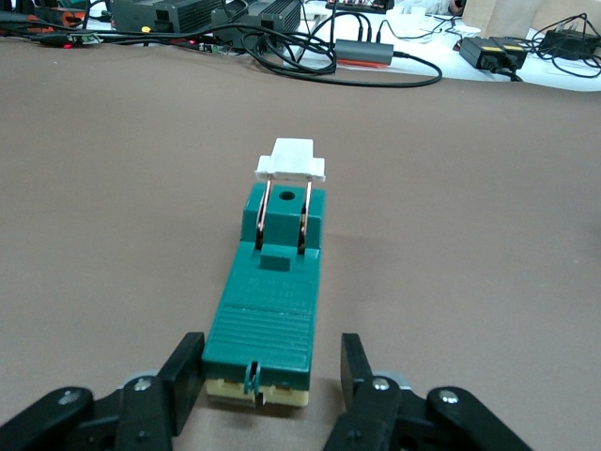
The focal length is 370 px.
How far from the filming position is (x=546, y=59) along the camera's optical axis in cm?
68.6

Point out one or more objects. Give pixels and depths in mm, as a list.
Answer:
- load switch (272,301): 162 mm

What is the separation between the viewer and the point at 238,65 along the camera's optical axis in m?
0.535

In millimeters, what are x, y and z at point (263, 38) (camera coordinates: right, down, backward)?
(-61, -294, -555)

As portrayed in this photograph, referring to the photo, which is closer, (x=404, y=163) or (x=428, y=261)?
(x=428, y=261)

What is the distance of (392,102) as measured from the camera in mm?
450

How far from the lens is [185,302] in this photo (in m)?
0.197

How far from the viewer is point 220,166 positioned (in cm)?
30.8

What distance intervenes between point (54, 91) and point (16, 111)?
6.1cm

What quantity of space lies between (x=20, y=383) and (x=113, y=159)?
7.90 inches

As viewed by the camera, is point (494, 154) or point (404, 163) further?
point (494, 154)

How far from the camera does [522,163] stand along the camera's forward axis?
1.134 ft

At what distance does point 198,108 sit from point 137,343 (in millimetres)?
298

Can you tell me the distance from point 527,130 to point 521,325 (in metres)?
0.300

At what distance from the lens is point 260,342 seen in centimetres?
14.6

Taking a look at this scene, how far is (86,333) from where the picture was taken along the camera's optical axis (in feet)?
0.586

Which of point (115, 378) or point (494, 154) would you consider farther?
point (494, 154)

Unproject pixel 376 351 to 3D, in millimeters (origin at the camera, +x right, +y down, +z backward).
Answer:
(36, 60, -179)
